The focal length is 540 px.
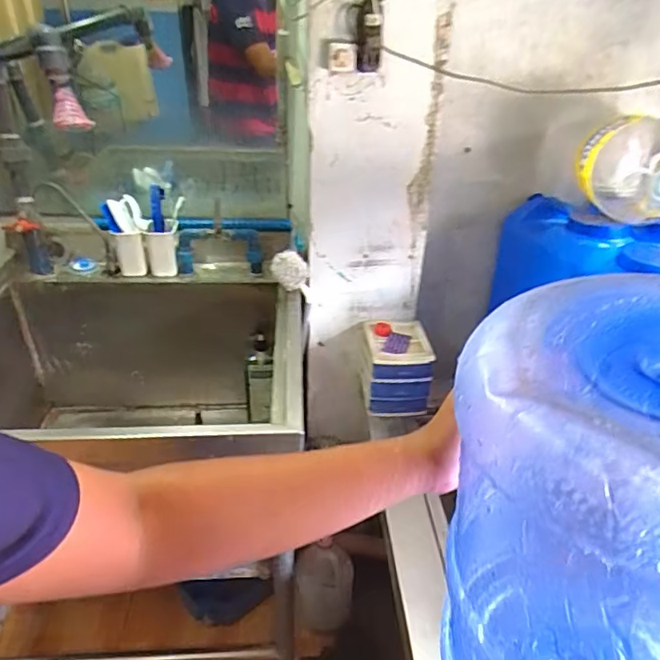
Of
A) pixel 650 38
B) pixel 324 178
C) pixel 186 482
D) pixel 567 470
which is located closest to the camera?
pixel 567 470

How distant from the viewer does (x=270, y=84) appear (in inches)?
81.32

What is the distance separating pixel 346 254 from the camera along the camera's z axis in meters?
1.16

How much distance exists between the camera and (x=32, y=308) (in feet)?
4.10

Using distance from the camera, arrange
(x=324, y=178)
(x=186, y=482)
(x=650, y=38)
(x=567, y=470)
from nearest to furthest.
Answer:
(x=567, y=470) < (x=186, y=482) < (x=324, y=178) < (x=650, y=38)

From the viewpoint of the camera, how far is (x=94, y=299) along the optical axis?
4.083ft

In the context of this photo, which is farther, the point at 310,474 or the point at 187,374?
the point at 187,374

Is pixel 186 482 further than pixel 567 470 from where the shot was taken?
Yes

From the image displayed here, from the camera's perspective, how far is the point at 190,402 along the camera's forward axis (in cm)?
143.4

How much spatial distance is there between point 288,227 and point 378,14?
53.4 centimetres

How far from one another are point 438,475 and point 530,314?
152mm

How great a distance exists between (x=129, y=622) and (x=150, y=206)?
101.9cm

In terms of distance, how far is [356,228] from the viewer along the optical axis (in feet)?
3.75

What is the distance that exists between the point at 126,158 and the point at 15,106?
2.713 feet

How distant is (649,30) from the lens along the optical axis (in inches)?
46.22

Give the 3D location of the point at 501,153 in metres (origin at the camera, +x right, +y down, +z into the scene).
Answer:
(0.408, -0.421, 1.285)

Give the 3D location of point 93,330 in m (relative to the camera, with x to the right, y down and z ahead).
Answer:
(-0.558, 0.002, 1.287)

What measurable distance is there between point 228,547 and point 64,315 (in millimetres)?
1024

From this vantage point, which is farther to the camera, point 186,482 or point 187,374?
point 187,374

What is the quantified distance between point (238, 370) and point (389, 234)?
524 mm

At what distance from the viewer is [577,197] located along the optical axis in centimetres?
144.8

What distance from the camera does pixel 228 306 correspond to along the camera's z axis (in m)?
1.29

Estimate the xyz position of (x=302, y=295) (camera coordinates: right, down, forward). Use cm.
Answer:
(-6.1, -7.5, 117.7)
